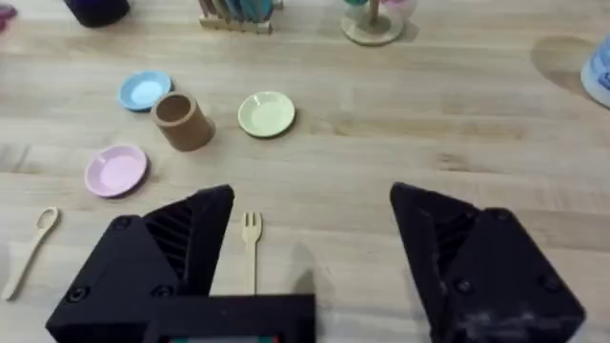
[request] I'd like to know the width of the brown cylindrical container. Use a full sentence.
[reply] The brown cylindrical container measures 0.054 m across.
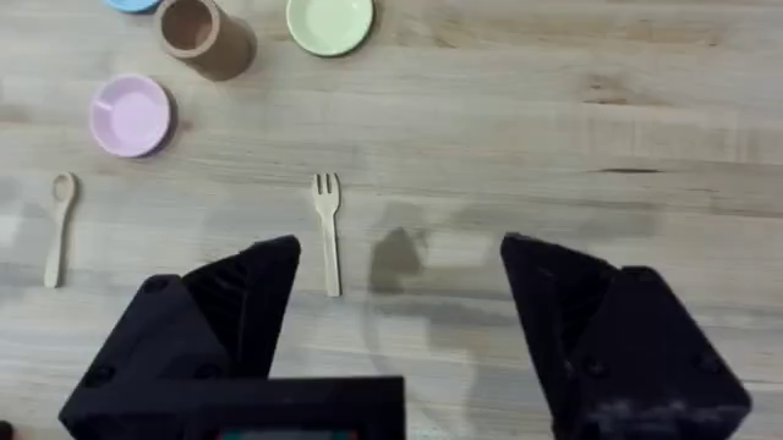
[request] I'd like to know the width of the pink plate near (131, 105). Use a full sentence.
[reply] The pink plate near (131, 105) measures 0.077 m across.
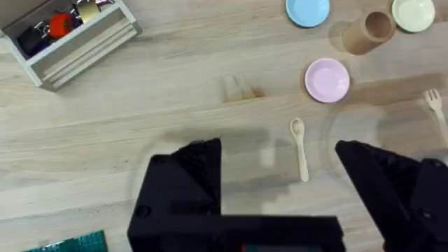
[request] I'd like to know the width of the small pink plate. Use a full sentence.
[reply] The small pink plate measures 0.079 m across.
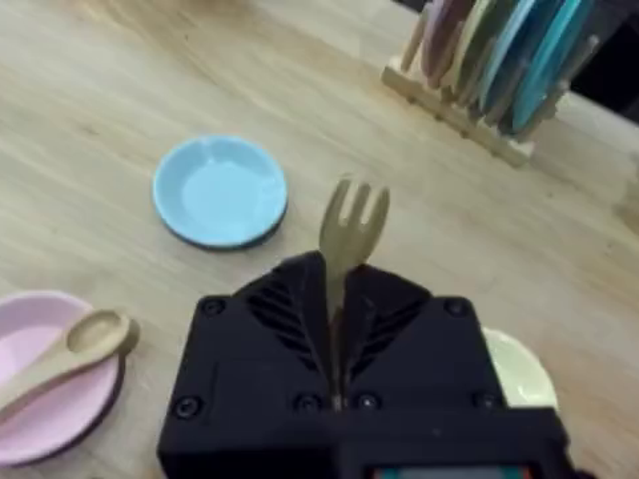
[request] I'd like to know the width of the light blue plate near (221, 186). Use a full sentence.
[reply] The light blue plate near (221, 186) measures 0.078 m across.
